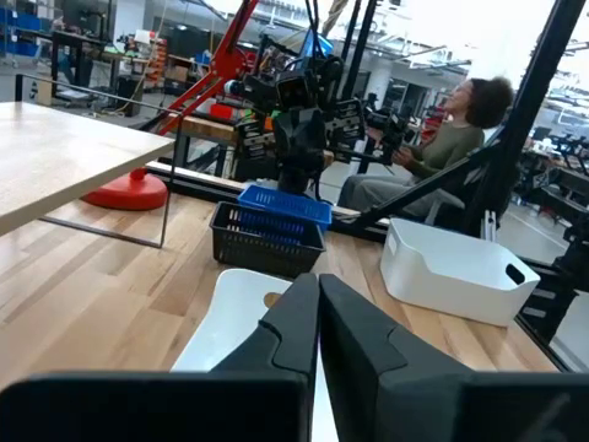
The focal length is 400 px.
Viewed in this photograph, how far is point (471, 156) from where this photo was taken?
0.74 metres

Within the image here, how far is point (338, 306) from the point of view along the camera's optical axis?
83 millimetres

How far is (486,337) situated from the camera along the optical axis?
20.88 inches

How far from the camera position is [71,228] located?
1.740 ft

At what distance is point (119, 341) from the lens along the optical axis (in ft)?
1.15

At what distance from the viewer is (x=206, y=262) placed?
1.767ft

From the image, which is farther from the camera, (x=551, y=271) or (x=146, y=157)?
(x=551, y=271)

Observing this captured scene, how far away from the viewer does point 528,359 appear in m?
0.50

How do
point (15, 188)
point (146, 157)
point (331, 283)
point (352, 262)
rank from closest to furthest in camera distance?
1. point (331, 283)
2. point (15, 188)
3. point (146, 157)
4. point (352, 262)

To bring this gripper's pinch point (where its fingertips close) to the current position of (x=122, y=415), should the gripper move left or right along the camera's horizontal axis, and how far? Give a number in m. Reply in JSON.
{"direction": "left", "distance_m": 0.023}

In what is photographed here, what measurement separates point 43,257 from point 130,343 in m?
0.18

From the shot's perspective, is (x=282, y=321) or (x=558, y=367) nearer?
(x=282, y=321)

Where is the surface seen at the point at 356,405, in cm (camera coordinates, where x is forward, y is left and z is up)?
(7.0, -1.1, -3.3)

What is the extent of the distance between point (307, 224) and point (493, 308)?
0.958 feet

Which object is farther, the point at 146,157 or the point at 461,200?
the point at 461,200

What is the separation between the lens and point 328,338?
8.6 cm

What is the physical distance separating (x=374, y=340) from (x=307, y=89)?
630 millimetres

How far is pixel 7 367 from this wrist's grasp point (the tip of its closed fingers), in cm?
30.8

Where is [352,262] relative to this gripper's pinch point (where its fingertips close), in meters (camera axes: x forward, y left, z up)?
(0.558, -0.089, -0.049)

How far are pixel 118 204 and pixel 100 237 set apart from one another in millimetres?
114

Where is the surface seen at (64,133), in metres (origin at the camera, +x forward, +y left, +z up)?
(0.392, 0.231, 0.088)

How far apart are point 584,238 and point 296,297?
36.05 inches

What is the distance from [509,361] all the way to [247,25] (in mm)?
640

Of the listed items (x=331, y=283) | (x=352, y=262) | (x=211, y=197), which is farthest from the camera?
(x=211, y=197)

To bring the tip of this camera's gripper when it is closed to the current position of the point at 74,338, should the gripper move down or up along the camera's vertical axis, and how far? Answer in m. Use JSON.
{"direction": "down", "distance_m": 0.083}

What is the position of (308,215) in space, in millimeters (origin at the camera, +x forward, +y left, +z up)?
(686, -24, 9)

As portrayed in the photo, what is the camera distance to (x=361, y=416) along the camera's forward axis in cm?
6.7
